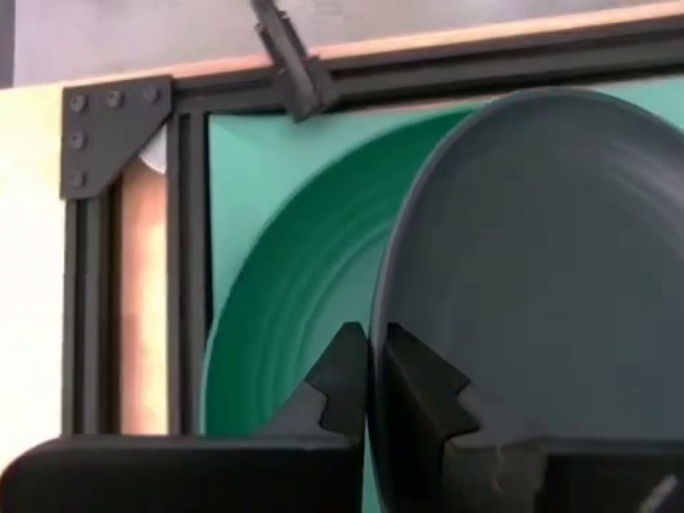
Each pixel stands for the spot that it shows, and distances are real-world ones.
How far apart, point to point, are point <603, 156> and point <175, 391>? Round it. Answer: 21 centimetres
Say the depth of point <332, 174>. Round it. Answer: 22 centimetres
Looking at this photo, what's the depth of point <636, 214>? Round it. Answer: 16 centimetres
Give me the depth of point <603, 156>. Round it. Answer: 16 centimetres
Let me know the depth of point <177, 161>. Round it. Answer: 24 centimetres
From where this photo was taken, how far away is point <536, 49>? Round it. Answer: 24 centimetres
Tell me the distance from the viewpoint to point <175, 391>. Round it. Answer: 23 centimetres
What's the depth to point <50, 415>? Round it. Answer: 24 centimetres
